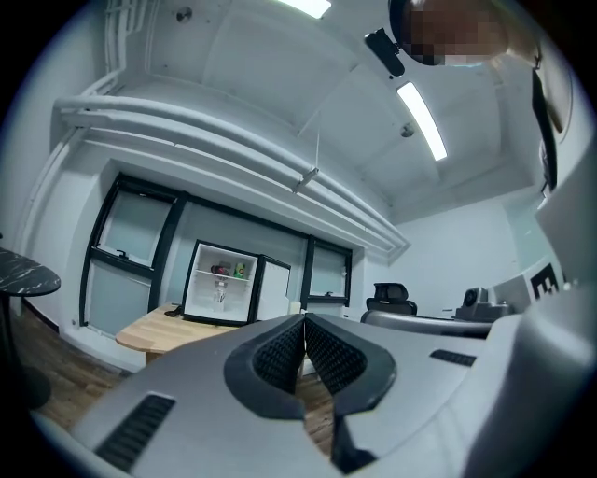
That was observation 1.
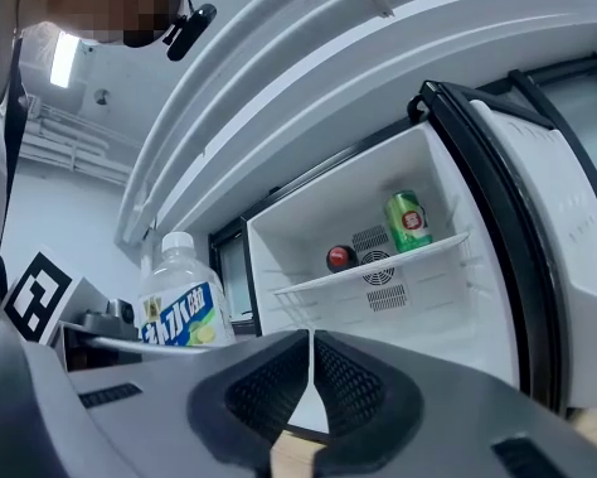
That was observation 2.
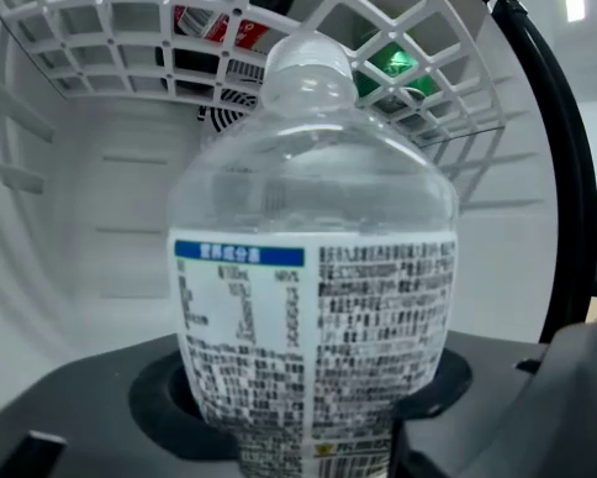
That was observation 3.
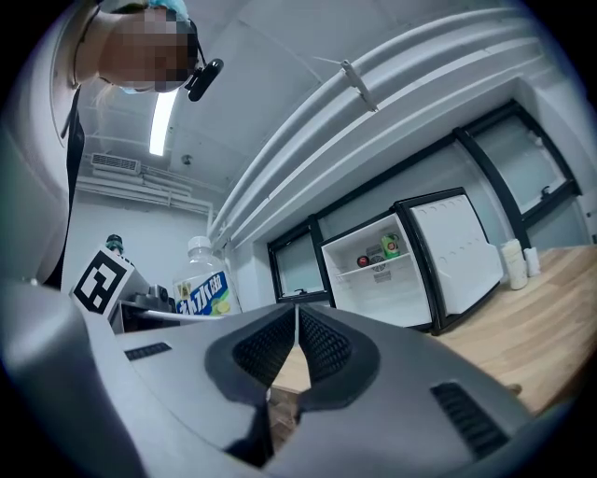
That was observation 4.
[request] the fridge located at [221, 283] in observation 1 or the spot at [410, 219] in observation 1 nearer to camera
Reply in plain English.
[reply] The fridge located at [221, 283] in observation 1 is nearer.
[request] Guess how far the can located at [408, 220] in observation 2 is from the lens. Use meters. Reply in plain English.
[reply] The depth is 0.28 m.
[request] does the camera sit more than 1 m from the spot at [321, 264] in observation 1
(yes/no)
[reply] yes
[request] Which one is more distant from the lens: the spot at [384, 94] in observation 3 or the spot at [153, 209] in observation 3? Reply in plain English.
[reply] The spot at [153, 209] in observation 3 lies farther out.
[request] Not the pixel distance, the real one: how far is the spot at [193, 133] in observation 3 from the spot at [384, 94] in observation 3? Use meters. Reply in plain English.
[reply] 0.16 m or so.
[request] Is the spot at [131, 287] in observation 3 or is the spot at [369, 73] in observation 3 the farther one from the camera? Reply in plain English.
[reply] It's the spot at [131, 287] in observation 3.
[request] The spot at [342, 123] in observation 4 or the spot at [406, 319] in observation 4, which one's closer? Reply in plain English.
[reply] Looks like the spot at [406, 319] in observation 4.
